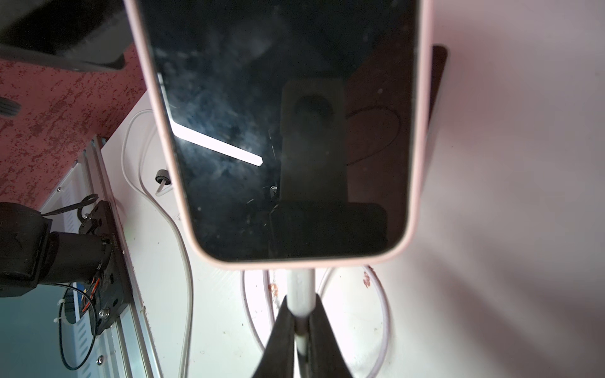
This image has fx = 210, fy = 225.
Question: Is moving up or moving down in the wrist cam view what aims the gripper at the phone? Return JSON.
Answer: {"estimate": "up"}

